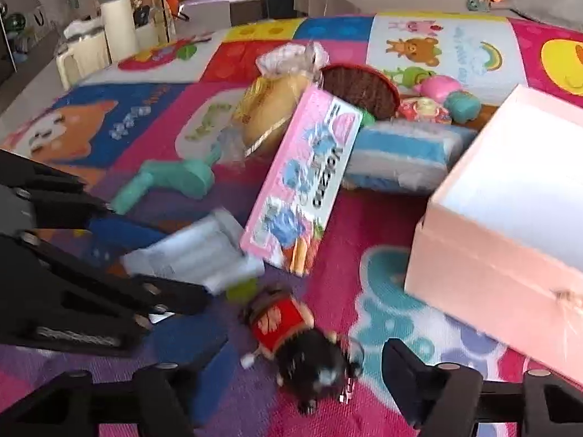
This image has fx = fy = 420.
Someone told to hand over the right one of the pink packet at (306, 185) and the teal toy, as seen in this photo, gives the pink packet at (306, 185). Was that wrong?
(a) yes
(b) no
(b)
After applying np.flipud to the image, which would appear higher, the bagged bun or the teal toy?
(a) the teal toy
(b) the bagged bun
(a)
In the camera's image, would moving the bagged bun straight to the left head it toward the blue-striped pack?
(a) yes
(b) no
(b)
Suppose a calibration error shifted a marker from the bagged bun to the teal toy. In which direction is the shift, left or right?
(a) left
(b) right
(a)
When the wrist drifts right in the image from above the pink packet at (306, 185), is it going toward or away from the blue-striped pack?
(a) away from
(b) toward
(b)
